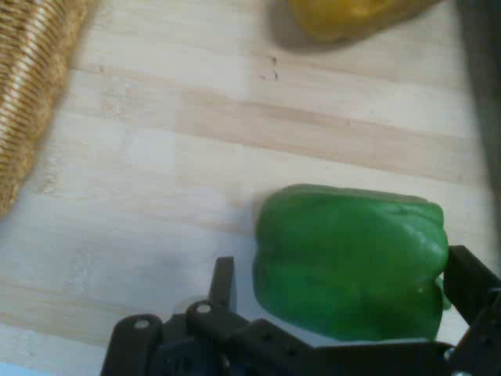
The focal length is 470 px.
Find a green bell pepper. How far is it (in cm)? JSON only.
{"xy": [350, 262], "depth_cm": 16.9}
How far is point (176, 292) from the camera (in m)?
0.245
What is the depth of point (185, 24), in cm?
25.3
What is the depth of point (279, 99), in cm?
24.8
